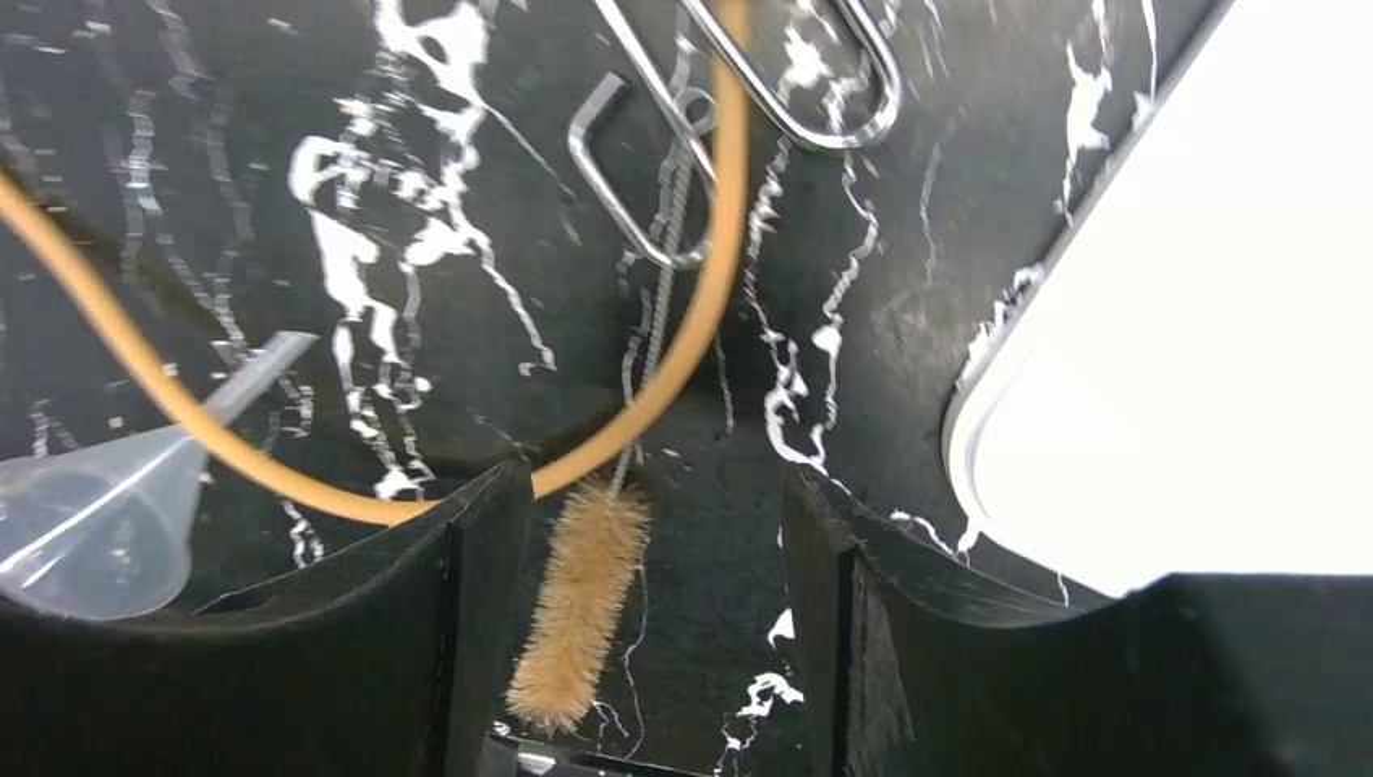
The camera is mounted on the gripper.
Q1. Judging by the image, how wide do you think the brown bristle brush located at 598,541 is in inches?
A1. About 1.0 inches.

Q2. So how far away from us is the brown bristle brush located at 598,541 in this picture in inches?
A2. About 8.2 inches.

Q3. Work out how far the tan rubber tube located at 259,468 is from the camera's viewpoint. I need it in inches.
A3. About 8.2 inches.

